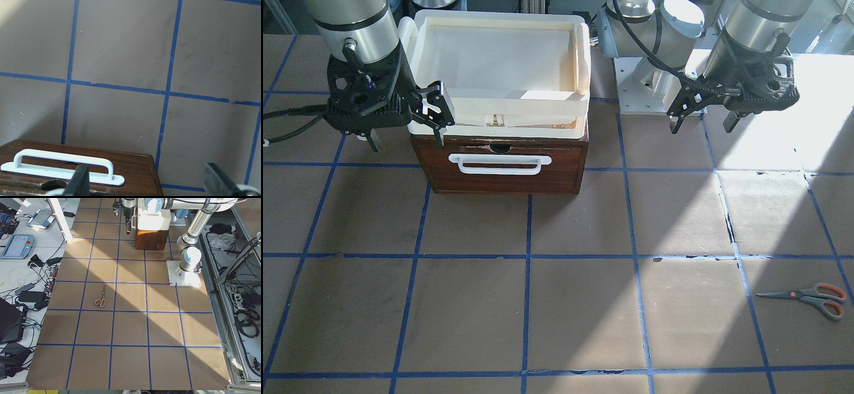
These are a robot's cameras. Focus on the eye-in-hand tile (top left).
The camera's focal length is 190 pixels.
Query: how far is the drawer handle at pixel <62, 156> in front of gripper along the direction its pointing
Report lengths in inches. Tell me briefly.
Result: I'd say 5.6 inches.
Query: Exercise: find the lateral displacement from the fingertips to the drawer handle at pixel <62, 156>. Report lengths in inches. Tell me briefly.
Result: 5.0 inches left, roughly.
